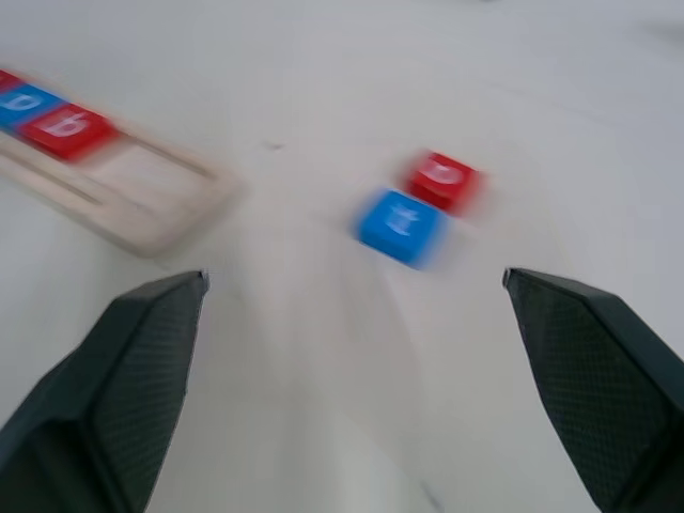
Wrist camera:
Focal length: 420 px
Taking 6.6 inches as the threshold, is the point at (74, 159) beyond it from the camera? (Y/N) Y
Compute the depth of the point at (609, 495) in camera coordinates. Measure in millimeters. Around 66 millimeters.
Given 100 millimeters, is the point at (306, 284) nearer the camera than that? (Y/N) N
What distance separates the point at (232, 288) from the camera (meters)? It's roughly 0.181 meters from the lens.
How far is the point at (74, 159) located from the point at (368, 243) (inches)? Approximately 6.1 inches.
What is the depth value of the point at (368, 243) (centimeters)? Depth: 19.7 centimeters.
